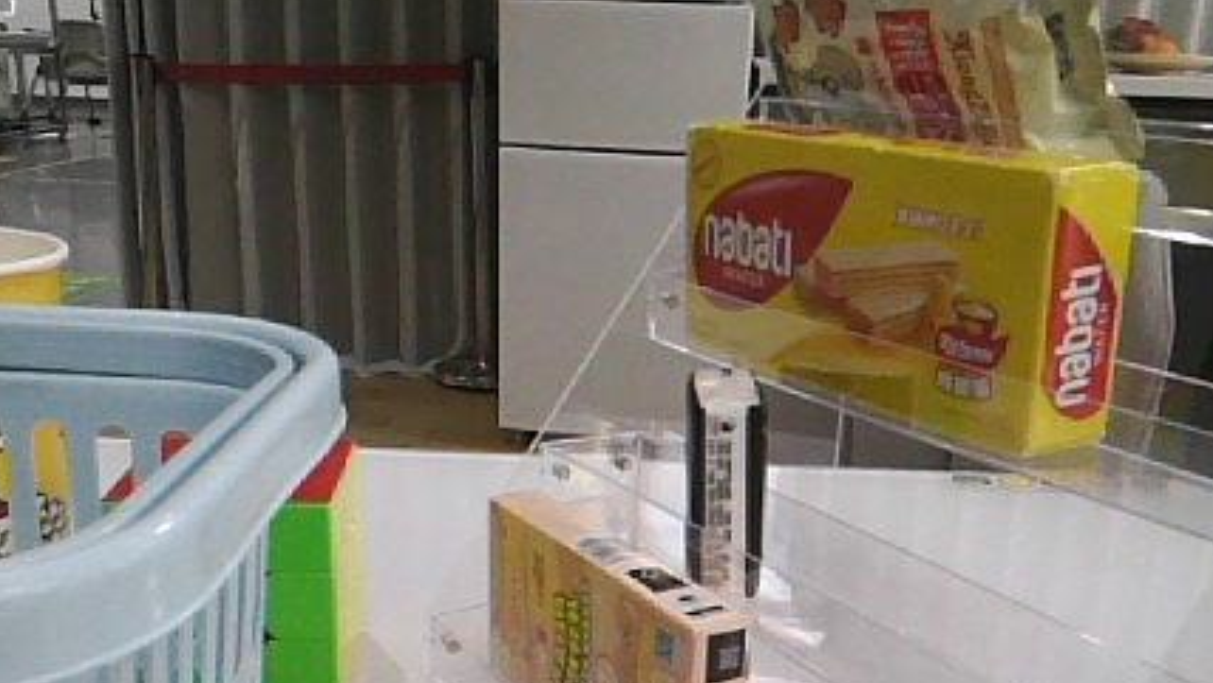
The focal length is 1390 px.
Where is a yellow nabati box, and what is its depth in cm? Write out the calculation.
Pixel: (928, 281)
Endpoints: (886, 411), (916, 140)
Size in pixels = sqrt((916 - 886)**2 + (411 - 140)**2) = 273 px
Real size ~ 9.2 cm
Distance = focal length * real size / size in pixels = 1390 * 9.2 / 273 = 46.8 cm
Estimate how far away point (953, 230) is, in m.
0.452
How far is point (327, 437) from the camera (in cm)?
36.1
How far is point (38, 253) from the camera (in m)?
0.582
